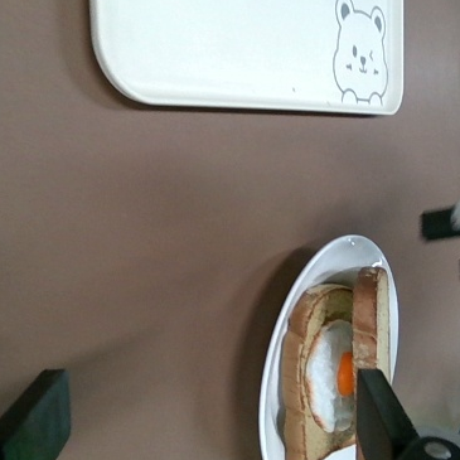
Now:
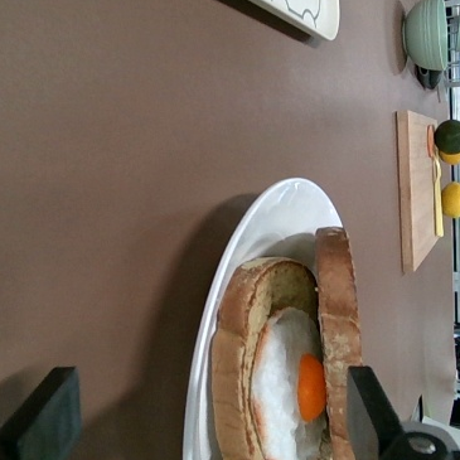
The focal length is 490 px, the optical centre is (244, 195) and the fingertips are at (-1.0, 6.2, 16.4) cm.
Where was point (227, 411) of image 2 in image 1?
[290, 382]
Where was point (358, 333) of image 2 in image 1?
[375, 344]
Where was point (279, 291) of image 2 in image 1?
[331, 309]
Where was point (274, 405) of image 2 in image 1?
[319, 382]
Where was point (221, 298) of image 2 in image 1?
[291, 311]
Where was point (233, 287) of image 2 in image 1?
[299, 306]
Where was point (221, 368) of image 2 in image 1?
[288, 356]
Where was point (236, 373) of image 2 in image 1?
[296, 360]
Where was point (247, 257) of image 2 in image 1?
[313, 284]
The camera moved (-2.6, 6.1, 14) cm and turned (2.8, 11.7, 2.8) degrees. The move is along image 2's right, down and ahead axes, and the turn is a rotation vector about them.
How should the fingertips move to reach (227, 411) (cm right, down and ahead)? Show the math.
Match in image 1: (290, 382)
Lens distortion: small
Without the rotation = (290, 382) rotated by (-2.8, -11.7, -2.8) degrees = (199, 410)
Disparity in x = 199 - 227 = -28 px
Pixels from centre = 199 - 244 = -45 px
Depth = (focal length * move right - pixels from centre * move ahead) / disparity = (490 * (-2.6) - (-45) * 14) / (-28) = (-1274 - (-630)) / (-28) = -644 / (-28) = 23.0 cm
Right of the camera = (x - centre x) * depth / focal length = (227 - 244) * 23.0 / 490 = -0.8 cm
Down from the camera = (y - centre y) * depth / focal length = (411 - 195) * 23.0 / 490 = 10.1 cm
From the fingertips = (right, down, depth) - fingertips = (-0.8, 10.1, 23.0) - (-1.0, 6.2, 16.4) = (0.2, 3.9, 6.6) cm
Is that point where the fingertips would close? no
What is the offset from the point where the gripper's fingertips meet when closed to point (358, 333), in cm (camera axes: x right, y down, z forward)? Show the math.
Match in image 1: (375, 344)
Lens distortion: small
Without the rotation = (375, 344) rotated by (-2.8, -11.7, -2.8) degrees = (281, 361)
Disparity in x = 281 - 358 = -77 px
Pixels from centre = 281 - 244 = 37 px
Depth = (focal length * move right - pixels from centre * move ahead) / disparity = (490 * (-2.6) - 37 * 14) / (-77) = (-1274 - 518) / (-77) = -1792 / (-77) = 23.3 cm
Right of the camera = (x - centre x) * depth / focal length = (358 - 244) * 23.3 / 490 = 5.4 cm
Down from the camera = (y - centre y) * depth / focal length = (333 - 195) * 23.3 / 490 = 6.6 cm
From the fingertips = (right, down, depth) - fingertips = (5.4, 6.6, 23.3) - (-1.0, 6.2, 16.4) = (6.4, 0.4, 6.9) cm
Is that point where the fingertips would close? no
